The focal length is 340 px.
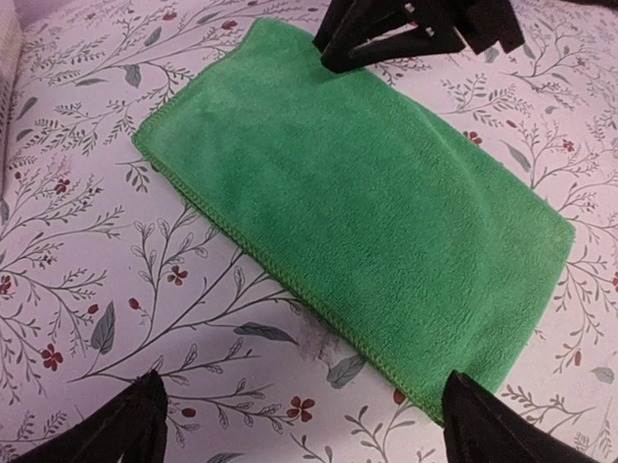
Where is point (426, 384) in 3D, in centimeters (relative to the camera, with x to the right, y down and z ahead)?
(6.2, 8.1, 15.8)

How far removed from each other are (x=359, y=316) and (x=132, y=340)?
132mm

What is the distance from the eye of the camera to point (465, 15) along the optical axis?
13.1 cm

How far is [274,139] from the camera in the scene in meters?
0.21

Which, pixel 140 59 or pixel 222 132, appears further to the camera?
pixel 140 59

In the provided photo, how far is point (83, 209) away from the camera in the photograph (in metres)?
0.20

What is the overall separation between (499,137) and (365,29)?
138 millimetres

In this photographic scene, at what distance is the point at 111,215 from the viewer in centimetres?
19.9

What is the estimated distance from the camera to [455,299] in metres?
0.17

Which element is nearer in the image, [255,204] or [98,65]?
[255,204]

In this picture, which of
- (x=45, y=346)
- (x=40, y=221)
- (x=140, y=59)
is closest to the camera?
(x=45, y=346)

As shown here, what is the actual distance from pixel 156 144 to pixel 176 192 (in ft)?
0.13

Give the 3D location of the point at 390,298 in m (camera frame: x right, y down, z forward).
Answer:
(0.044, 0.036, 0.176)

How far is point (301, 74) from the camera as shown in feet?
0.72

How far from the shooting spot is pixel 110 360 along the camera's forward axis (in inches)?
6.61

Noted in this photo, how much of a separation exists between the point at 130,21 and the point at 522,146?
0.40 m

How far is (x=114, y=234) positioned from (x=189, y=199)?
0.06 metres

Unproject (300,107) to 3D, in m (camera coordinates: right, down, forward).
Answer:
(-0.006, -0.082, 0.212)

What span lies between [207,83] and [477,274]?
22.2 cm

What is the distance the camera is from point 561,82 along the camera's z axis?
0.25 meters

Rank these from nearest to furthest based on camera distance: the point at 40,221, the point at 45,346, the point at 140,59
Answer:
the point at 45,346
the point at 40,221
the point at 140,59

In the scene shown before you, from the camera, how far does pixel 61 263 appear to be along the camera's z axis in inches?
7.36

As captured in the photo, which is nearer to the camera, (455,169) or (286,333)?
(286,333)
